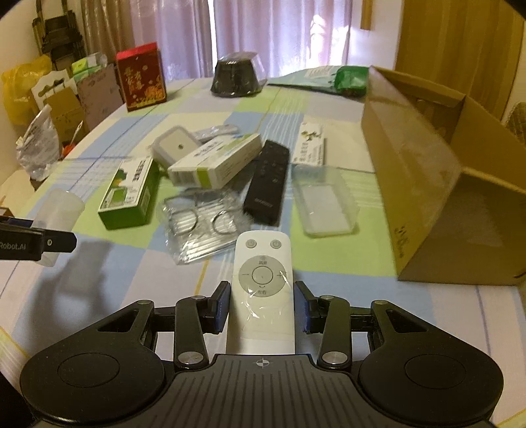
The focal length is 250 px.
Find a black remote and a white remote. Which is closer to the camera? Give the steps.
Black remote: at (263, 198), depth ≈ 26.2 cm
White remote: at (262, 301), depth ≈ 13.5 cm
Comparison: 13.5 < 26.2
Closer to the camera: white remote
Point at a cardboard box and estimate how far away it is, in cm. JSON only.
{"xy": [450, 167], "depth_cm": 12.5}
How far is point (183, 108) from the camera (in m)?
0.488
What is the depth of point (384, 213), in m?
0.267
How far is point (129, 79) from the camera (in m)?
0.441
